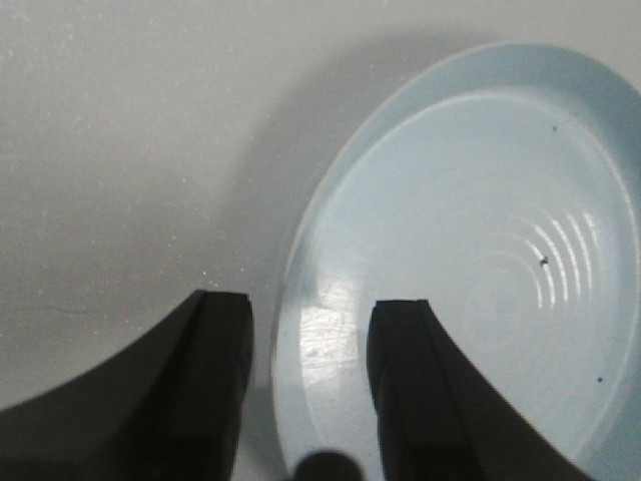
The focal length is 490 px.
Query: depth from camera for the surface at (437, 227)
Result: Around 172 millimetres.
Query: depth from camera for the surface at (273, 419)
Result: Around 153 millimetres.
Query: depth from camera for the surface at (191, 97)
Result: Around 139 millimetres.
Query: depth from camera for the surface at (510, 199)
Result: Around 183 millimetres.
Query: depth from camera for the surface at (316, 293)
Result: Around 155 millimetres.
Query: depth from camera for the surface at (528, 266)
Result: Around 189 millimetres.
